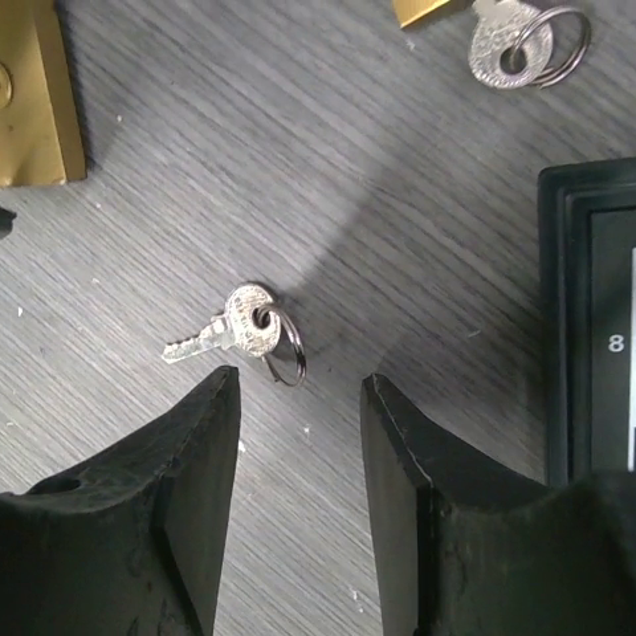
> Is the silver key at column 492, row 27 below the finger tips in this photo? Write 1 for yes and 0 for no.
0.
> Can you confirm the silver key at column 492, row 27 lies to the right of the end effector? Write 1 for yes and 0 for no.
1
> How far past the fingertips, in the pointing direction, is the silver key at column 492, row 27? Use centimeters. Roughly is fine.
3 centimeters forward.
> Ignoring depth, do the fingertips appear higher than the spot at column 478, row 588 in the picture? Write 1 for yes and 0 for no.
1.
